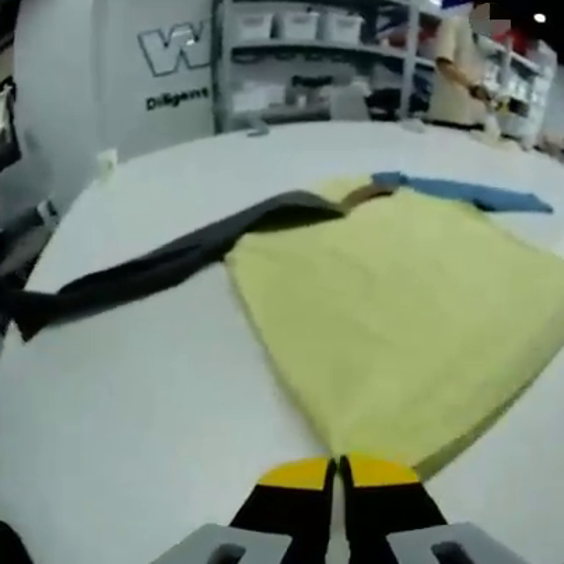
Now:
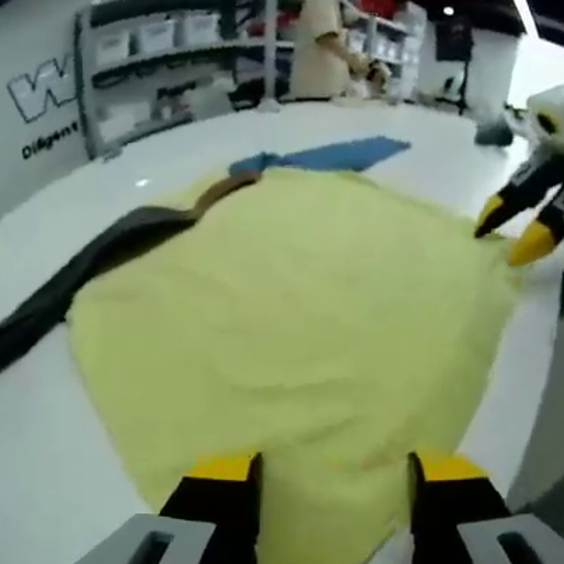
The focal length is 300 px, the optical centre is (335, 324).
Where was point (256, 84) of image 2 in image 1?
[392, 95]
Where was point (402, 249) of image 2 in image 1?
[555, 323]
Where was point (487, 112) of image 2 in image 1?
out of view
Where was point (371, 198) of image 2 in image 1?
[530, 263]
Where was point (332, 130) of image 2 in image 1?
[481, 171]
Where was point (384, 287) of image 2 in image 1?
[543, 355]
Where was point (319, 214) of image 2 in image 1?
[494, 270]
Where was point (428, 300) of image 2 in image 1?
out of view
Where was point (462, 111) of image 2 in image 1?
out of view
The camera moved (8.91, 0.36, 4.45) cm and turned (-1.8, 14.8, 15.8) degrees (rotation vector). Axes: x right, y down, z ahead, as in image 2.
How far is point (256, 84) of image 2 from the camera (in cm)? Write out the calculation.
Match in image 1: (392, 95)
Lens distortion: too large to triangulate
Depth: about 200.3 cm
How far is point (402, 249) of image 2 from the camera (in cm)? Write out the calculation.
Match in image 1: (555, 323)
Lens distortion: too large to triangulate
Depth: about 25.4 cm
